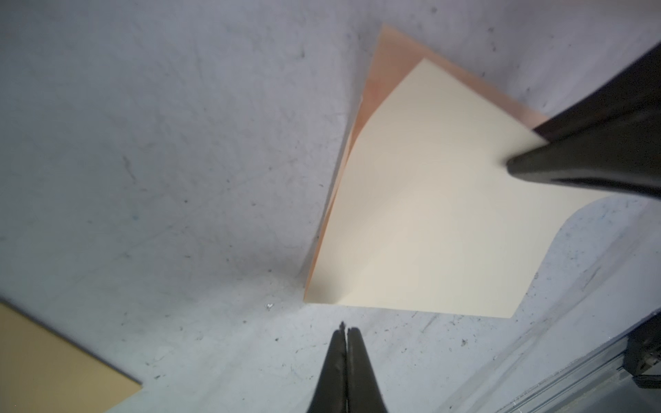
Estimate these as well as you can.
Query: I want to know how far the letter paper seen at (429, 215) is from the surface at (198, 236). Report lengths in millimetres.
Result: Around 93 mm
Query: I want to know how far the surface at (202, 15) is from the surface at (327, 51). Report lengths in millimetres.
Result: Around 34 mm
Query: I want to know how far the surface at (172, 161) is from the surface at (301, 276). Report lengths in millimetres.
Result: Around 63 mm
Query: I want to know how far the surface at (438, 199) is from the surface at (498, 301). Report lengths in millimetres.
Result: Around 95 mm
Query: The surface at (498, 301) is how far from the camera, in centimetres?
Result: Around 15 cm
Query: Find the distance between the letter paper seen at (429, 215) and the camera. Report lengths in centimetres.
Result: Around 10 cm
